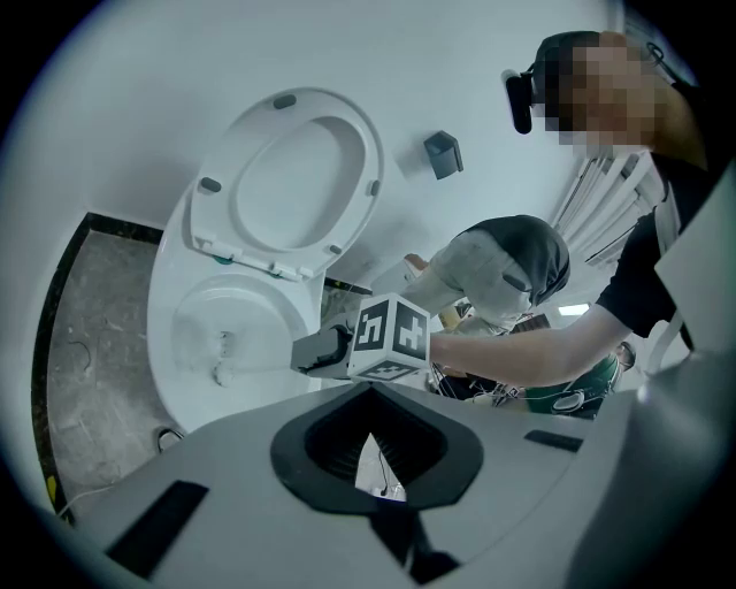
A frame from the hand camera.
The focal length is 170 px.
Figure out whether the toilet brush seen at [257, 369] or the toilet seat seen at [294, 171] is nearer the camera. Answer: The toilet seat.
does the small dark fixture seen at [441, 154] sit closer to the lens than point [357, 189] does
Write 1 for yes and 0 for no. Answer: 0
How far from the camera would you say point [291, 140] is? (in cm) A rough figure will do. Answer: 25 cm.
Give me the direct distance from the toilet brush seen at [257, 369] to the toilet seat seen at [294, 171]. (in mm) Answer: 512 mm.
